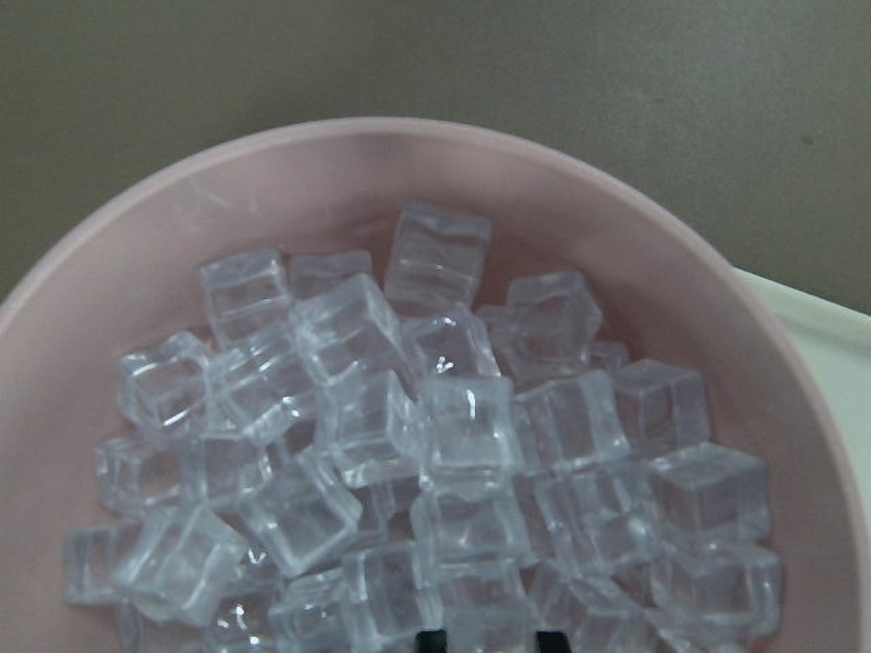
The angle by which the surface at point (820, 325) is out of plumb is 89°.
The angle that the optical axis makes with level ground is 86°.
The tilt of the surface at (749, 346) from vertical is 14°.
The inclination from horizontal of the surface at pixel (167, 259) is 80°.
